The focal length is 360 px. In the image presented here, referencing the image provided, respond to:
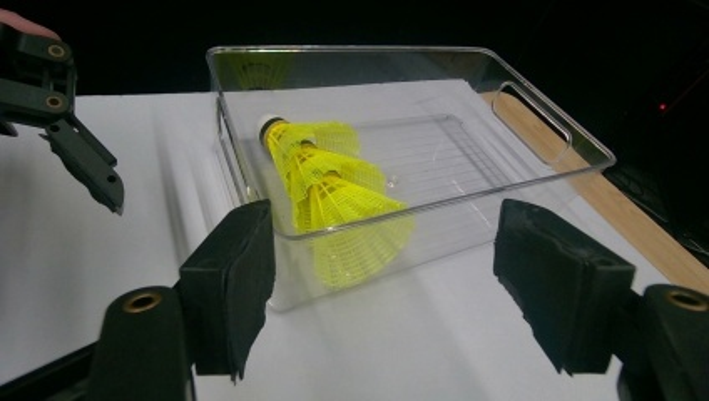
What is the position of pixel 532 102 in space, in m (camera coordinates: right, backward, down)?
(0.158, -0.318, -0.087)

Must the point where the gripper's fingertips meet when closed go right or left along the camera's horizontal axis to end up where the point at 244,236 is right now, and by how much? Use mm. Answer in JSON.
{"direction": "left", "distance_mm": 31}

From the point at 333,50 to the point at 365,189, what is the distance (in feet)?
0.395

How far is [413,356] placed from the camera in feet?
0.694

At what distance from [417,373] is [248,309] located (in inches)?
6.39

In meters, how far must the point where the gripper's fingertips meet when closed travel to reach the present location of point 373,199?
0.104

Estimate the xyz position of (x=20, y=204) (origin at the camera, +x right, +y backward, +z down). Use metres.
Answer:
(-0.198, -0.215, 0.002)

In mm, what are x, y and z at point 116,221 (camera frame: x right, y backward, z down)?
(-147, -223, 12)

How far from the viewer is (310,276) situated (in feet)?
0.620

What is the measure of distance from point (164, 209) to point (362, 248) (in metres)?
0.138

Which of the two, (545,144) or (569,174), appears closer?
(569,174)

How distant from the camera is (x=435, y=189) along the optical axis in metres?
0.313

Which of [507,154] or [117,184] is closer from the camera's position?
[117,184]

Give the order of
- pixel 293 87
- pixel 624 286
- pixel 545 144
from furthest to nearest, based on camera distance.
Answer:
pixel 545 144
pixel 293 87
pixel 624 286

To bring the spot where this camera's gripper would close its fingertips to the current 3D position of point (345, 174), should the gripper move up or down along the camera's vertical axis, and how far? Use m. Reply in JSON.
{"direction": "up", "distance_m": 0.025}

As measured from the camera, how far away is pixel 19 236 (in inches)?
7.99

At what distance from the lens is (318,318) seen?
0.214 metres

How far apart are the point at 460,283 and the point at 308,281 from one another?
0.383ft

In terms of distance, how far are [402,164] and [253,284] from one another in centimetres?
26.2

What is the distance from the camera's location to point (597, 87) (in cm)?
128.1

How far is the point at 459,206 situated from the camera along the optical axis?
0.648 feet

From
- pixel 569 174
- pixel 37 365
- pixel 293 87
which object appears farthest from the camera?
pixel 293 87

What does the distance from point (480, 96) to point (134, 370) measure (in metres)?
0.384

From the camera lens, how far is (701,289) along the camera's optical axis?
327 mm

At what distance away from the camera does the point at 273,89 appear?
279 millimetres

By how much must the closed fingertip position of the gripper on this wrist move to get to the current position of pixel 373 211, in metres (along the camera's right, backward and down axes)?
(0.003, -0.098, -0.003)

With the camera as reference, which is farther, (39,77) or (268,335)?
(268,335)
